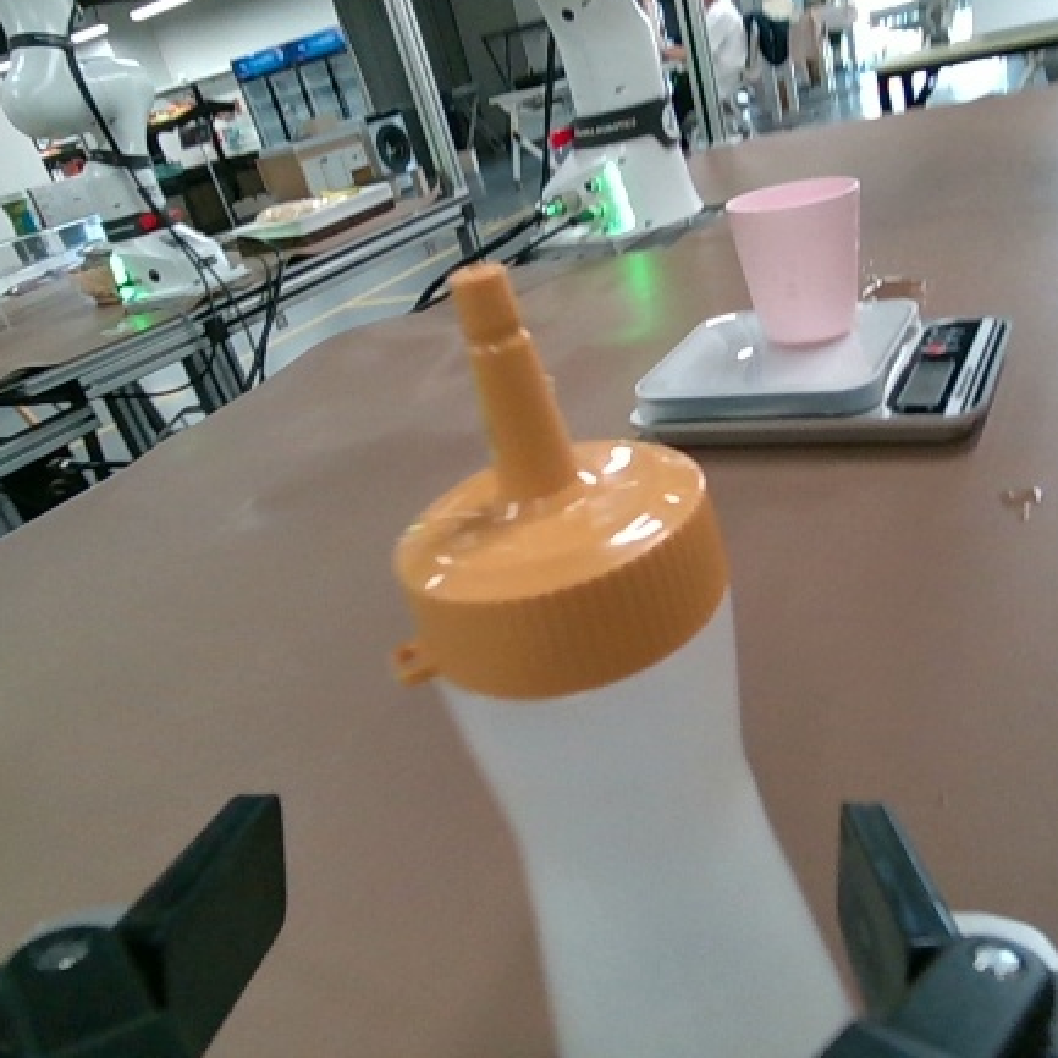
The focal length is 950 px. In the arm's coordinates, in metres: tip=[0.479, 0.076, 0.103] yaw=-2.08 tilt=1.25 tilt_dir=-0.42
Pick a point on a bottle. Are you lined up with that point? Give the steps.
Bottle: at (626, 768)
Going straight down, the gripper lands at: (568, 819)
Error right in the picture ≈ 0.011 m
Error up in the picture ≈ 0.004 m
Picture right, in the arm's axes = (cos(yaw), sin(yaw)) = (cos(-2.08), sin(-2.08)) = (-0.487, -0.873)
Picture up, in the arm's axes = (-sin(yaw), cos(yaw)) = (0.873, -0.487)
Move = error right * picture right + error up * picture up = 0.011 * (-0.487, -0.873) + 0.004 * (0.873, -0.487) = (-0.002, -0.012) m
Target = tip + move = (0.479, 0.076) + (-0.002, -0.012) = (0.477, 0.064) m
Length of the move = sqrt((-0.002)^2 + (-0.012)^2) = 0.012 m
Lined up (within 0.02 m)? 0.012 < 0.02, so yes
